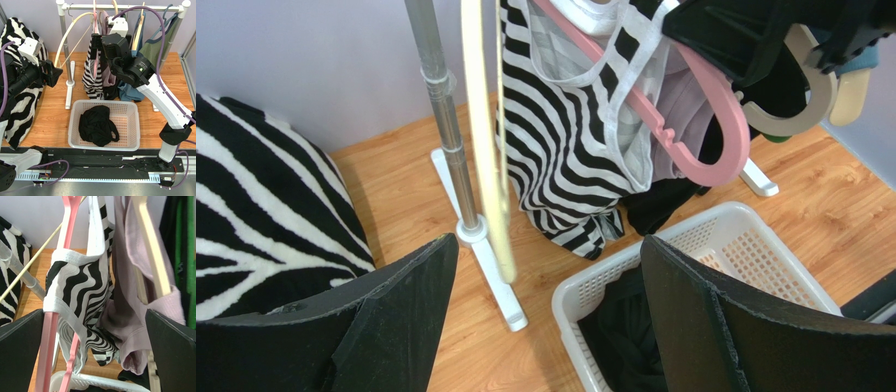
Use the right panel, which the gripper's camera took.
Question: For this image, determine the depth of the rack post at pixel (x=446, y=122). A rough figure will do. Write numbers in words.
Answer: Thirty-seven centimetres

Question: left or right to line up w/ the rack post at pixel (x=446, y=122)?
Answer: Left

